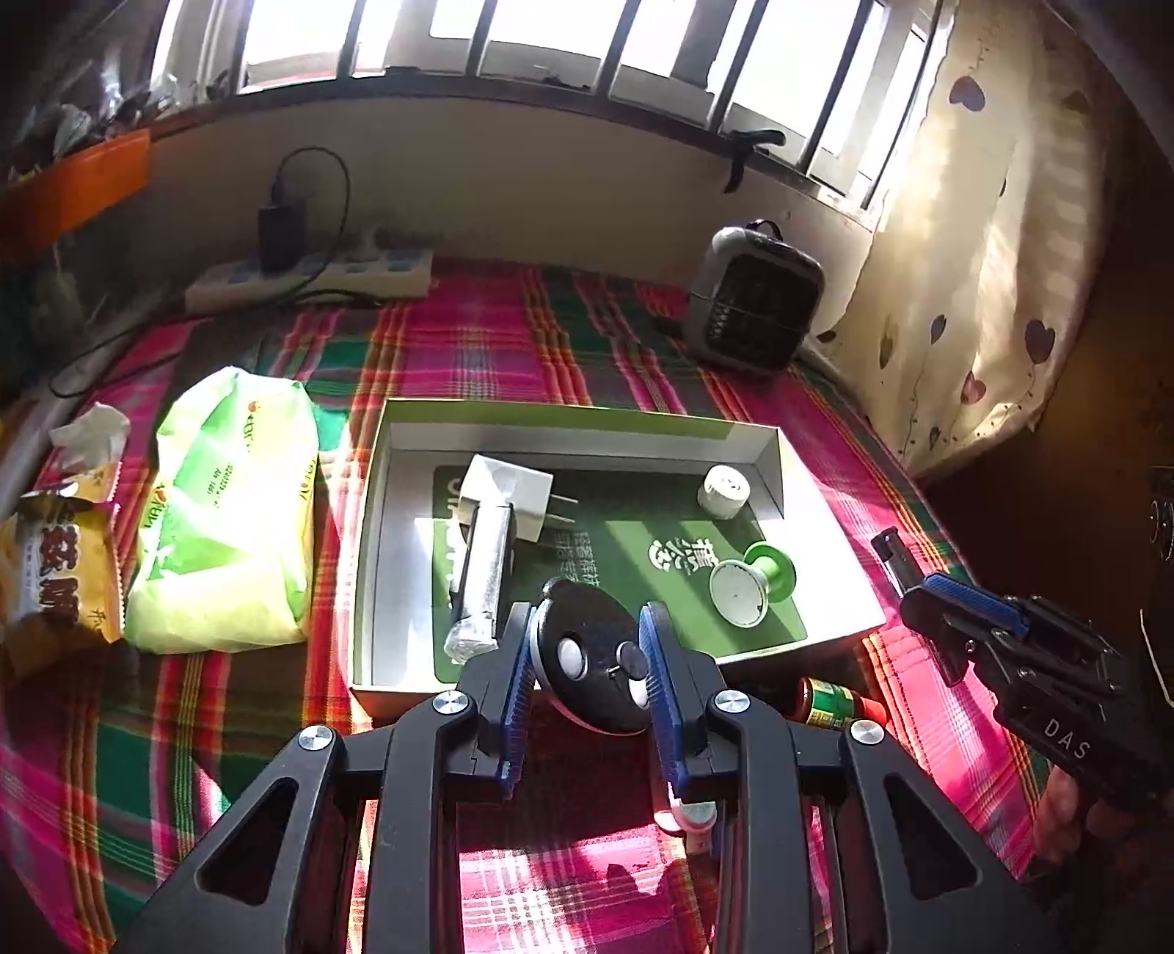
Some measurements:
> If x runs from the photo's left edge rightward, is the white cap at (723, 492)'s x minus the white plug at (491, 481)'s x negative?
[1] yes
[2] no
[2]
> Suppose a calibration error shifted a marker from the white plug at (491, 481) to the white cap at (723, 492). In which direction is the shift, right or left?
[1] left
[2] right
[2]
